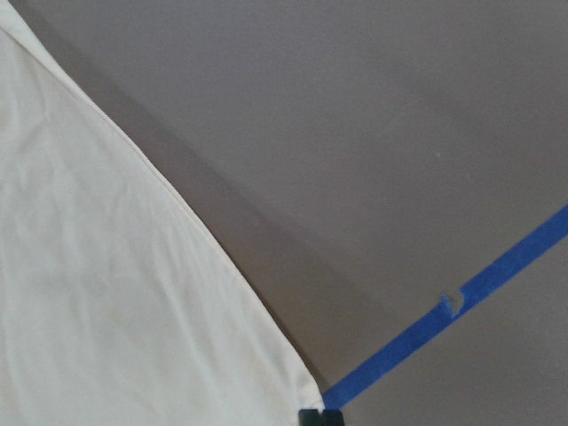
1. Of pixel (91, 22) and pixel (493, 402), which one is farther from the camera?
pixel (91, 22)
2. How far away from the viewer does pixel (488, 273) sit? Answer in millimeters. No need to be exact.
approx. 180 mm
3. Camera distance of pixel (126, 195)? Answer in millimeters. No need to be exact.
approx. 212 mm
